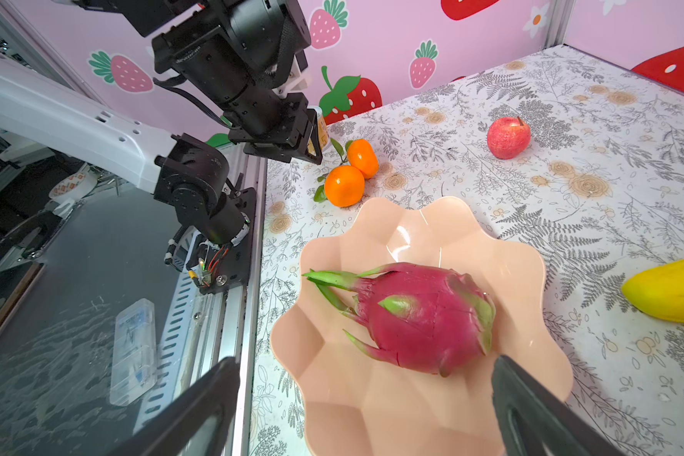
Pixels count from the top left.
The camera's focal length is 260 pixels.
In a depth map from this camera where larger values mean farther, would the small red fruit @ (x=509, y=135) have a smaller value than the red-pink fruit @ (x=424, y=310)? No.
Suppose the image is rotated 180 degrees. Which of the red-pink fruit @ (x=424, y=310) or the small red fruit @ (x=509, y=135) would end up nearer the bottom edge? The small red fruit.
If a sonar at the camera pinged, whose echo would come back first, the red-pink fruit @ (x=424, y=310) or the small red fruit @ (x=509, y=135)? The red-pink fruit.
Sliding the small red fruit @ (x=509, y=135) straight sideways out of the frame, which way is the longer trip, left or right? Left.
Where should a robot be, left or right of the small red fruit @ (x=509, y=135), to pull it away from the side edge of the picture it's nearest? Left.
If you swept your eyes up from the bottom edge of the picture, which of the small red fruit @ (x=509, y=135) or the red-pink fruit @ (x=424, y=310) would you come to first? The red-pink fruit.
